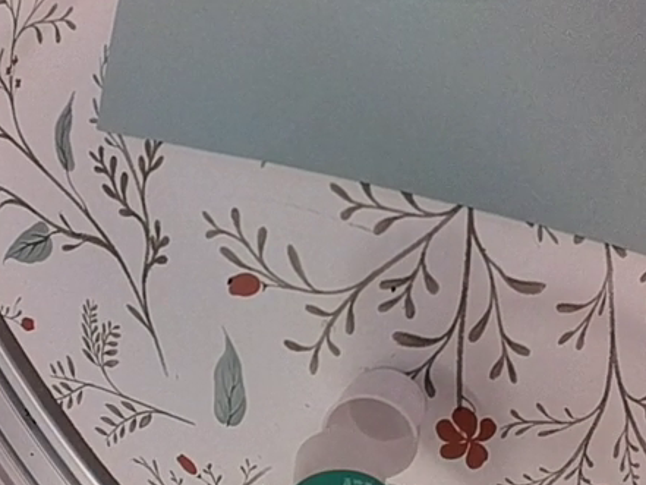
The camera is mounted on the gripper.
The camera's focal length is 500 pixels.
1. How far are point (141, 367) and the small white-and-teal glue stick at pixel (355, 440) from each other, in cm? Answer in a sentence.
The distance separating point (141, 367) and the small white-and-teal glue stick at pixel (355, 440) is roughly 8.9 cm.
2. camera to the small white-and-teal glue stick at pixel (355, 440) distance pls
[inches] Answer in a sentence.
The z-distance from the camera to the small white-and-teal glue stick at pixel (355, 440) is 4.1 in.
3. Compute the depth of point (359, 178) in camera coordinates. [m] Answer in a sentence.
The camera sees point (359, 178) at a depth of 0.132 m.
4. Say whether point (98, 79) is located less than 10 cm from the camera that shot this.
No.
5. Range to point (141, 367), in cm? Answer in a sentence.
Point (141, 367) appears at a camera distance of 16.0 cm.
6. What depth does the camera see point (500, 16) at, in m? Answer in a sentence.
Point (500, 16) lies at roughly 0.106 m from the camera.
